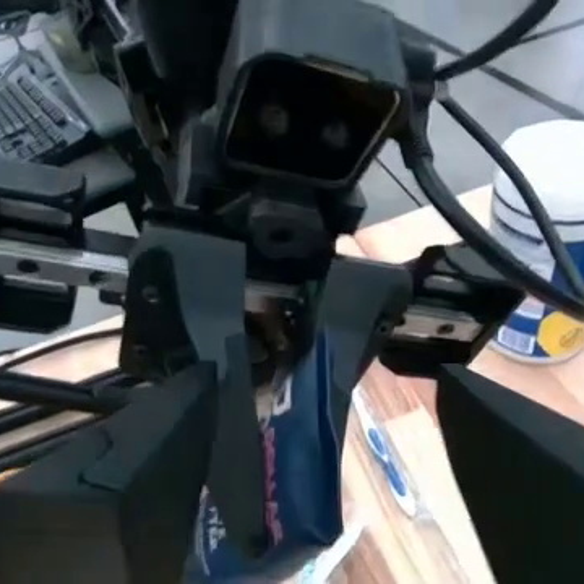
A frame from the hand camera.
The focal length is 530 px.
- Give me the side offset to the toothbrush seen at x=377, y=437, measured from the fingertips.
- Right 0.082 m
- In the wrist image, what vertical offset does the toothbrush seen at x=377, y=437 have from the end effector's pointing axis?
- Down 0.246 m
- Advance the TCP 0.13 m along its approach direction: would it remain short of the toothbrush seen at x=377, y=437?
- Yes
